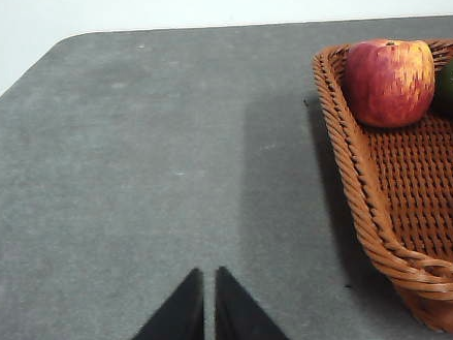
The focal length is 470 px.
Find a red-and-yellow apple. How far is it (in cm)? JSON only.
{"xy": [389, 72], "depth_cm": 35.3}
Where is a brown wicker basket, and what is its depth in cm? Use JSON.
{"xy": [407, 176], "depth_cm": 33.6}
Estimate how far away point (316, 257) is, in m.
0.290
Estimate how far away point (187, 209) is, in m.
0.339
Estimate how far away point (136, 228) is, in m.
0.325
